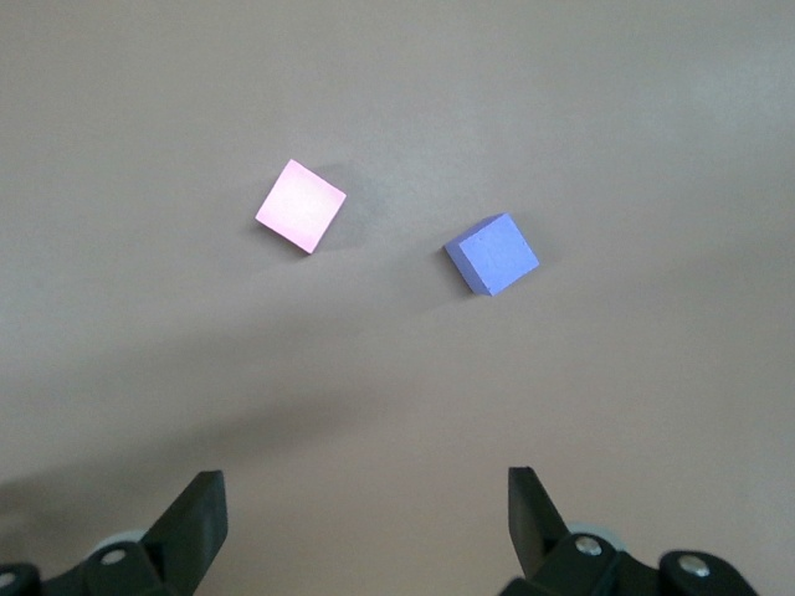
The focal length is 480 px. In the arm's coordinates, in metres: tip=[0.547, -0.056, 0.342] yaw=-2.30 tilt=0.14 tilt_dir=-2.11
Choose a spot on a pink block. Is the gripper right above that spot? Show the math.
Pink block: at (302, 204)
Where the gripper would land: (342, 327)
Gap right in the image ≈ -0.035 m
Gap up in the image ≈ 0.122 m
Image right, in the arm's axes = (cos(yaw), sin(yaw)) = (cos(-2.30), sin(-2.30)) = (-0.666, -0.746)
Image up, in the arm's axes = (-sin(yaw), cos(yaw)) = (0.746, -0.666)
Move = gap right · image right + gap up · image up = -0.035 · (-0.666, -0.746) + 0.122 · (0.746, -0.666) = (0.114, -0.055) m
Goal = tip + move = (0.547, -0.056) + (0.114, -0.055) = (0.661, -0.111) m
Distance to move = √(0.114² + (-0.055)²) = 0.127 m
Lined up (within 0.02 m)? 0.127 ≥ 0.02, so no
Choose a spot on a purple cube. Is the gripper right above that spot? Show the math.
Purple cube: at (492, 255)
Where the gripper would land: (342, 327)
Gap right in the image ≈ 0.142 m
Gap up in the image ≈ 0.075 m
Image right, in the arm's axes = (cos(yaw), sin(yaw)) = (cos(-2.30), sin(-2.30)) = (-0.666, -0.746)
Image up, in the arm's axes = (-sin(yaw), cos(yaw)) = (0.746, -0.666)
Move = gap right · image right + gap up · image up = 0.142 · (-0.666, -0.746) + 0.075 · (0.746, -0.666) = (-0.039, -0.156) m
Goal = tip + move = (0.547, -0.056) + (-0.039, -0.156) = (0.508, -0.212) m
Distance to move = √((-0.039)² + (-0.156)²) = 0.161 m
Lined up (within 0.02 m)? 0.161 ≥ 0.02, so no
